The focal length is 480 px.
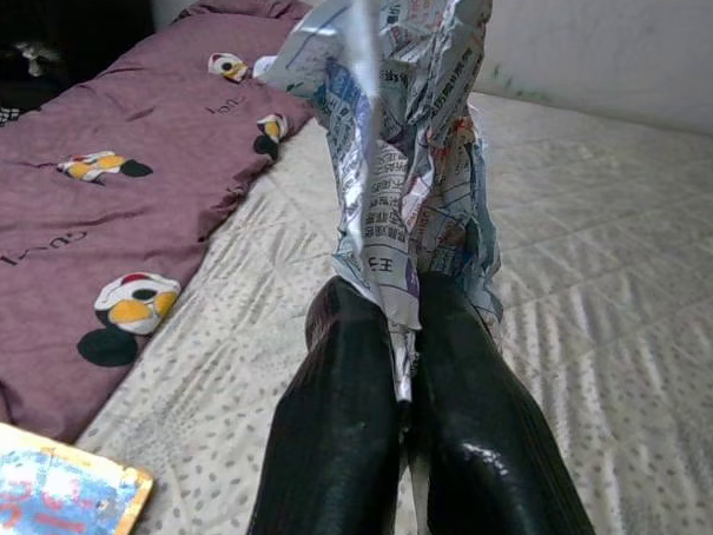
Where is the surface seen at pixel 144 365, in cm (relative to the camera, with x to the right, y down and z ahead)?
(-22.0, 10.2, 49.3)

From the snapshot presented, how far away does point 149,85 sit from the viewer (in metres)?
0.965

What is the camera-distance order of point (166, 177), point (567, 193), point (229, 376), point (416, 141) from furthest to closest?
point (567, 193) > point (166, 177) > point (229, 376) > point (416, 141)

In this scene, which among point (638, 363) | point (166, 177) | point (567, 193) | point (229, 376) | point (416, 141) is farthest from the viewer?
point (567, 193)

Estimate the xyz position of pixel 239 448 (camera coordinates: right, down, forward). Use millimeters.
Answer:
(-106, 164, 434)

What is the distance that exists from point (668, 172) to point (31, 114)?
4.083 ft

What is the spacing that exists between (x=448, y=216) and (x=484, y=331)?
38 mm

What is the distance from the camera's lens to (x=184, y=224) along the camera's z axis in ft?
2.080

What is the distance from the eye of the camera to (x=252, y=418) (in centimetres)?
45.8

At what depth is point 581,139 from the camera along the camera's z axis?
107.8 centimetres

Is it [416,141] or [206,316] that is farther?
[206,316]

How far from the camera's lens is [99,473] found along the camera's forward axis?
38.4 cm

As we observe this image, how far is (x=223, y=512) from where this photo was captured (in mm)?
391

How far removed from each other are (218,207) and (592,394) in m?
0.536

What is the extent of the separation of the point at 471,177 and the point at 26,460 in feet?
1.413

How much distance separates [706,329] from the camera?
633 millimetres

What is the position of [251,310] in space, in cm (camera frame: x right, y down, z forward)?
(-12.5, 5.1, 56.8)

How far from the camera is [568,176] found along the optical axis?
928 mm

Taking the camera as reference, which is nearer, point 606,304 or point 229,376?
point 229,376

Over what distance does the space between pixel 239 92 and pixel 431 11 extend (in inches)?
39.69

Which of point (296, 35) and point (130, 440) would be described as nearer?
point (296, 35)

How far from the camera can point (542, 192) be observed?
867 millimetres

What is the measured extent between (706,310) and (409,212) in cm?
75.4
